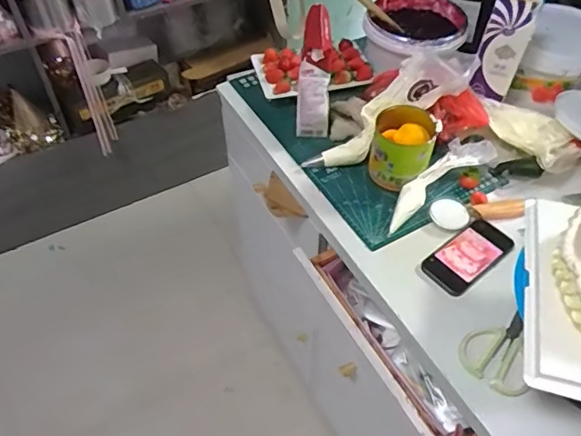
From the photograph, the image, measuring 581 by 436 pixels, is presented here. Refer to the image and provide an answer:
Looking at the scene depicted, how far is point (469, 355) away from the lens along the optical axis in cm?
69.7

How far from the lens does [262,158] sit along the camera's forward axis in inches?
78.15

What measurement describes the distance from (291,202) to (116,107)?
97.8cm

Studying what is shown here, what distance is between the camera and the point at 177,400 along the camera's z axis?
166.2cm

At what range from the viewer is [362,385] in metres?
1.492

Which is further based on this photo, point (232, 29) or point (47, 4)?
point (232, 29)

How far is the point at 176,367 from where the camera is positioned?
68.38 inches

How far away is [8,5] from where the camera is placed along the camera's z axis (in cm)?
140.4

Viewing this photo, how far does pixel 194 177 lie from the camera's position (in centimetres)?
204.9

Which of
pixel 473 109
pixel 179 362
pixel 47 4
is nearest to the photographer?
pixel 473 109

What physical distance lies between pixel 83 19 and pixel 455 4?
0.986 m

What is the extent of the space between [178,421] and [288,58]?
1.177 metres

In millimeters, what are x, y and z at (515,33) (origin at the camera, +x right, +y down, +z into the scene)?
(393, -322, 890)

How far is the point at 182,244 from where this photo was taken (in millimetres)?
1879

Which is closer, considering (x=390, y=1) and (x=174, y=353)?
(x=390, y=1)

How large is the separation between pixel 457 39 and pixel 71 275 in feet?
4.886

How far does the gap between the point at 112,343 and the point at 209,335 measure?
1.170 ft

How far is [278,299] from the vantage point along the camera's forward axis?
1.720 meters

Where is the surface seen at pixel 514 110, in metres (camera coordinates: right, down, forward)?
(0.421, -0.203, 0.961)

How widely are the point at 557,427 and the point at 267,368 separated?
1.087m

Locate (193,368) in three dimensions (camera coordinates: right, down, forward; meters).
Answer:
(-0.324, 0.503, 1.714)

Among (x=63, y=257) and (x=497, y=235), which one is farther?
(x=63, y=257)

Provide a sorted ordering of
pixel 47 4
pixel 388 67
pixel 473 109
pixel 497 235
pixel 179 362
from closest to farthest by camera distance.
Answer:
pixel 497 235 → pixel 473 109 → pixel 388 67 → pixel 47 4 → pixel 179 362
